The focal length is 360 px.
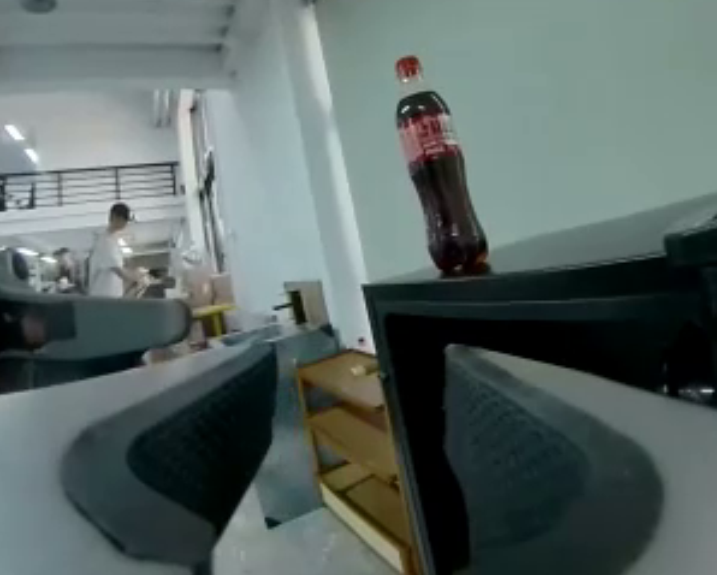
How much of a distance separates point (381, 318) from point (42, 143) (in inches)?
216.43

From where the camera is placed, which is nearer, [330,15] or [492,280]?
[492,280]

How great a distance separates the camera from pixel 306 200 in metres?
1.803

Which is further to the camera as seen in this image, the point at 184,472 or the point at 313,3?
the point at 313,3

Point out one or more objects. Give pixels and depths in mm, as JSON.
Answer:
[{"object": "bottle", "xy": [436, 169], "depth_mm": 346}]

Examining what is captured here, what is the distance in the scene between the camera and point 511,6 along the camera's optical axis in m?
0.822

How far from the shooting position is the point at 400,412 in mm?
430

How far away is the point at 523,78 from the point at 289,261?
5.291ft

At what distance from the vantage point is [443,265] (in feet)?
1.208

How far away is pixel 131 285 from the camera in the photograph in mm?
2964

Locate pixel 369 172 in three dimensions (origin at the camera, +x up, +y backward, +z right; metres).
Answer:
(0.533, -1.643, 0.052)

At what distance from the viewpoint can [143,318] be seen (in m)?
0.181

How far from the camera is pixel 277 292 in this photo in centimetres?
245.9

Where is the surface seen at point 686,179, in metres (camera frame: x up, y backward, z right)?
(0.187, -0.646, 0.757)

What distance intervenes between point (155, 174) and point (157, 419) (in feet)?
17.524

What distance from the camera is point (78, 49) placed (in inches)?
77.12

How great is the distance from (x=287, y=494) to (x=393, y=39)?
204.5 centimetres

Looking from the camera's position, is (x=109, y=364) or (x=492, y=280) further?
(x=492, y=280)
